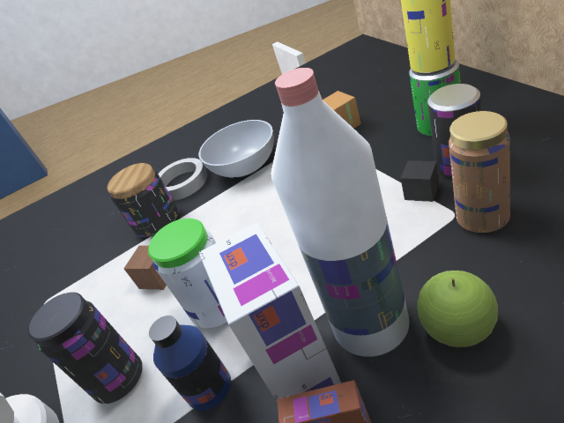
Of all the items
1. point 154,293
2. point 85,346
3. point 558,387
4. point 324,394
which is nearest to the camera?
point 324,394

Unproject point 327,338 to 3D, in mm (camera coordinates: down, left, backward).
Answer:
(147, -53, -541)

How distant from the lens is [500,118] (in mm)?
515

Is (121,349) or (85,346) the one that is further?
(121,349)

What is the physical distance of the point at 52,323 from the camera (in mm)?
495

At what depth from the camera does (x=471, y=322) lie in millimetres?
441

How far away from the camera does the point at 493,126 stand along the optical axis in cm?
50.8

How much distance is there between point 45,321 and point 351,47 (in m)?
0.941

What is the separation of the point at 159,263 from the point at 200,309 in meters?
0.083

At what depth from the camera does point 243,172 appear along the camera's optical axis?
2.686ft

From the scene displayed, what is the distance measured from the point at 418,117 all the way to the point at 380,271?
0.416 meters

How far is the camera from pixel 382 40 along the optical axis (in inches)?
44.56

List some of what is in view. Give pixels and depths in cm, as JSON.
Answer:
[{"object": "bottle", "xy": [338, 218], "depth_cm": 38.2}, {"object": "jar", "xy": [187, 270], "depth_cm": 53.2}, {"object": "block", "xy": [419, 181], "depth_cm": 64.1}]

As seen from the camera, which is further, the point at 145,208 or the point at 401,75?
the point at 401,75

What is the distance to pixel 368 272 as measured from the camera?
0.427m

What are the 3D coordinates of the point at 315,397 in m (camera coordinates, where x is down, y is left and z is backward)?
(0.157, -0.029, -0.394)

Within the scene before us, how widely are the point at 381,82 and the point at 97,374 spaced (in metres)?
0.758

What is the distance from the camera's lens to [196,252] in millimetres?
533
